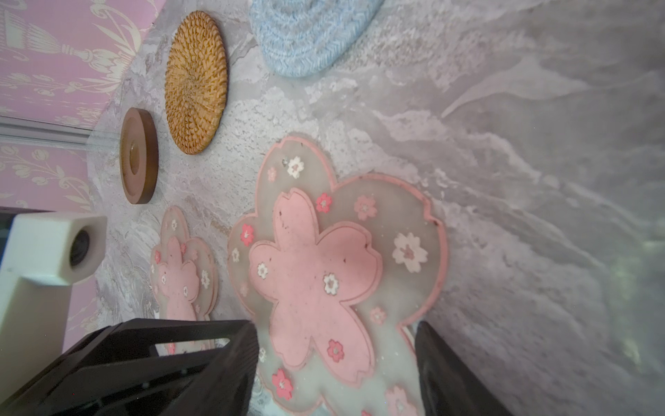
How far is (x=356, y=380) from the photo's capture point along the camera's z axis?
0.375 ft

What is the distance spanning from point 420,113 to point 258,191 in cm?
11.0

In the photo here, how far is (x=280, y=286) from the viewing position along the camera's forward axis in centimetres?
14.4

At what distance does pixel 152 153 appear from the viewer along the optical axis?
0.263m

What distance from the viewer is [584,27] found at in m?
0.067

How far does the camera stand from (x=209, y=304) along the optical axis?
20.2 centimetres

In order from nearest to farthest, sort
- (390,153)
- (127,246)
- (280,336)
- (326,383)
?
(390,153) < (326,383) < (280,336) < (127,246)

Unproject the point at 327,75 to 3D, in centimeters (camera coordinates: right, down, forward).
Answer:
(-0.3, -6.2, 12.2)

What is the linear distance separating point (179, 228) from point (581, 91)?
289mm

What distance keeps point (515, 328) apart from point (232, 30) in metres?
0.228

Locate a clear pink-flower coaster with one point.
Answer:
(324, 274)

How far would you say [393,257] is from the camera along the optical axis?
101 millimetres

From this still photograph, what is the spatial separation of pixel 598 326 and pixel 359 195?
85mm

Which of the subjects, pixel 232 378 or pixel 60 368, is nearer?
pixel 232 378

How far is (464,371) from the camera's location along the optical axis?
68 millimetres

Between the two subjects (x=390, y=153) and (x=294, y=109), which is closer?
(x=390, y=153)

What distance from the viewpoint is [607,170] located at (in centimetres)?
6.5

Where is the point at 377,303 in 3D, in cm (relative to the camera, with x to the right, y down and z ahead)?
(2.0, 4.3, 10.6)
